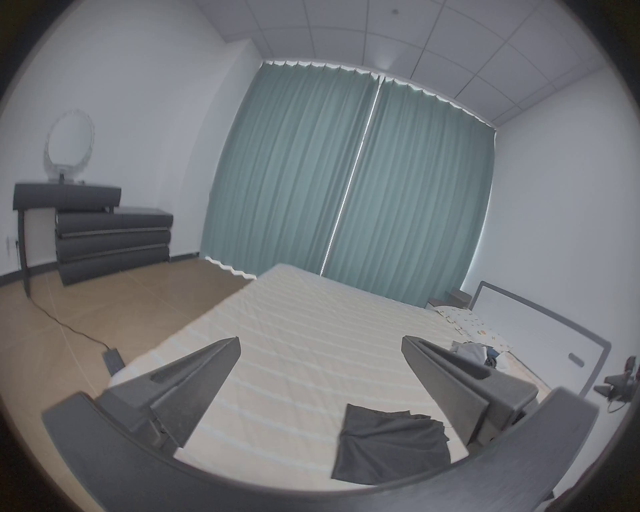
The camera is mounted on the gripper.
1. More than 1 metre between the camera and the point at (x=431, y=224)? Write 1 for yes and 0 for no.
1
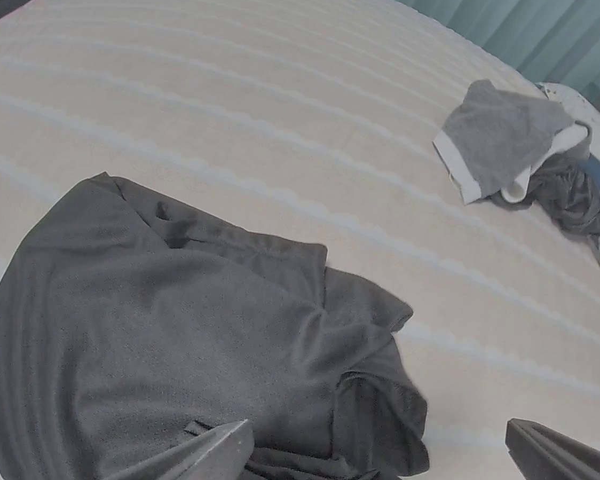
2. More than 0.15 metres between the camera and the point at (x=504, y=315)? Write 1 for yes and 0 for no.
1
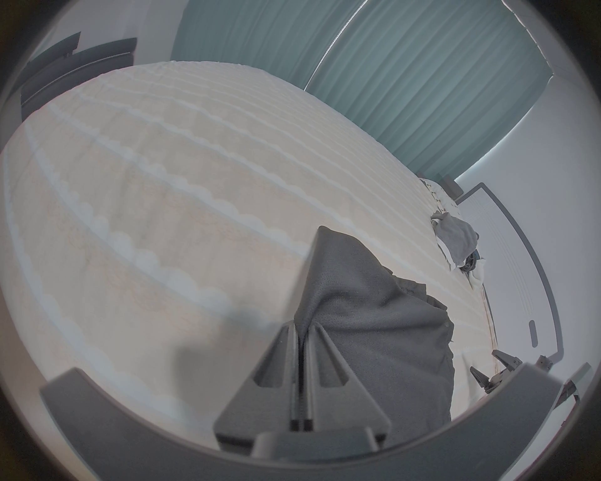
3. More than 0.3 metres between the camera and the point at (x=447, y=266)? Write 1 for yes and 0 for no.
1
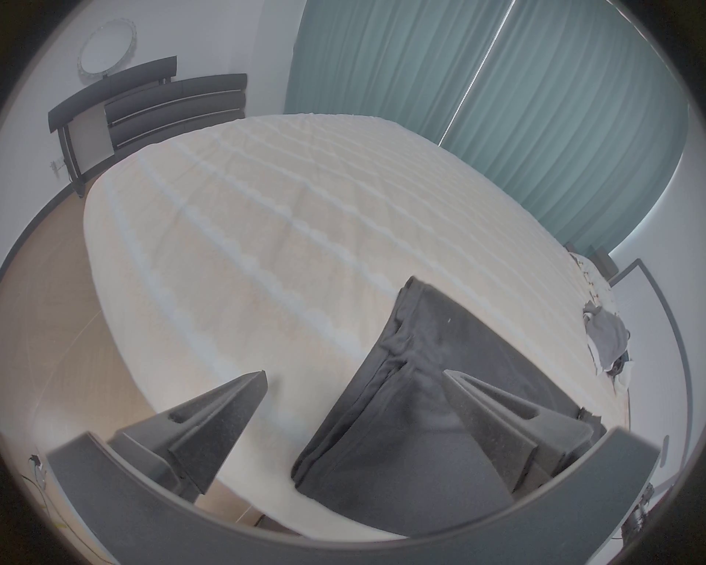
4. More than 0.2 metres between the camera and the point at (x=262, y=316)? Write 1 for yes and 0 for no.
0
